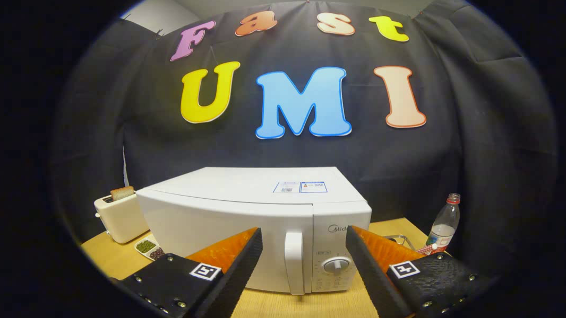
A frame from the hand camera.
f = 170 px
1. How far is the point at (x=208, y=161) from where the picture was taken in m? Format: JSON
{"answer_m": 0.654}
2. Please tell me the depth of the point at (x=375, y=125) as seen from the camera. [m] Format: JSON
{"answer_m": 0.502}
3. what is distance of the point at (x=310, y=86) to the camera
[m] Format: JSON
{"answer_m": 0.561}
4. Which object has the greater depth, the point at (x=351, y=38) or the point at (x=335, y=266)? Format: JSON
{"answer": "point at (x=351, y=38)"}
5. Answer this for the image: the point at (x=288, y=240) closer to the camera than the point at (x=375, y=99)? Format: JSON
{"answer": true}
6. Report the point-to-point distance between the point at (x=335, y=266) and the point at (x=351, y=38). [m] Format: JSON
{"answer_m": 0.843}
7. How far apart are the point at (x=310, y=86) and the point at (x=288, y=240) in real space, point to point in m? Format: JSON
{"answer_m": 0.565}
